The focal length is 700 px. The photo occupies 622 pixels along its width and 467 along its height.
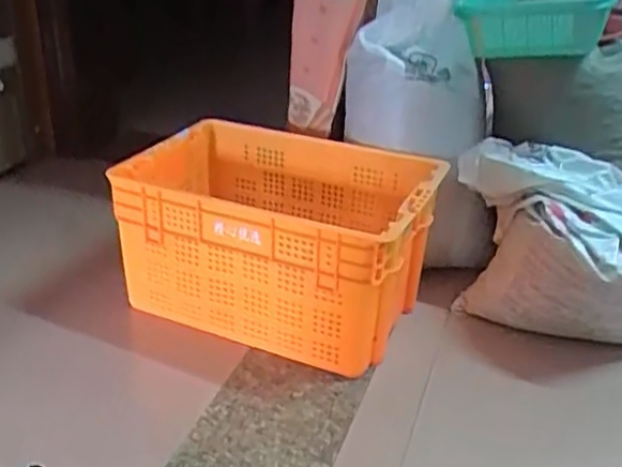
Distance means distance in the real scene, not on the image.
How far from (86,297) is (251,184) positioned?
0.466 metres

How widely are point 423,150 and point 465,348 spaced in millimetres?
490

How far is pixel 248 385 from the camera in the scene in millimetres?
1358

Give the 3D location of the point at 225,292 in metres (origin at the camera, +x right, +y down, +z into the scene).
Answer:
(-0.169, 0.117, 1.383)

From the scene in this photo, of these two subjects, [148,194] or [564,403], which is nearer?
[148,194]

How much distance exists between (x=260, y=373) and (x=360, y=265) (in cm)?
32.1

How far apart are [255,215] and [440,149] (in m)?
0.623

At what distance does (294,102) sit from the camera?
1717mm

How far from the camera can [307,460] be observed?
3.789 feet

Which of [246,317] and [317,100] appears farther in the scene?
[317,100]

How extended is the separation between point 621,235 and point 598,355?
0.258 meters

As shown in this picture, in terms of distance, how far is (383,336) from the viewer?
54.44 inches

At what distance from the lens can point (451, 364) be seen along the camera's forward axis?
5.167 feet

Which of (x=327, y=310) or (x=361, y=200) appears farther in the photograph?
(x=361, y=200)

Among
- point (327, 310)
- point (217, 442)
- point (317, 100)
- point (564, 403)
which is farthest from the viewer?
point (317, 100)

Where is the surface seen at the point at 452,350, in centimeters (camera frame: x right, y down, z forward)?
(31.2, 25.9, 157.2)

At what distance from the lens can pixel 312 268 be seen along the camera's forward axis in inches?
49.89

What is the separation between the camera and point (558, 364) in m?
1.469

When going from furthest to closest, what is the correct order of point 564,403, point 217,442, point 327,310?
point 564,403 → point 327,310 → point 217,442

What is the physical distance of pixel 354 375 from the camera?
4.426 feet

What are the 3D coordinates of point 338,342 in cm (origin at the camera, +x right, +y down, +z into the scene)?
(5.2, 20.6, 133.6)

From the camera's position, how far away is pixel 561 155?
156.3 cm

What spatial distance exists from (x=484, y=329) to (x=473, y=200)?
1.000 feet
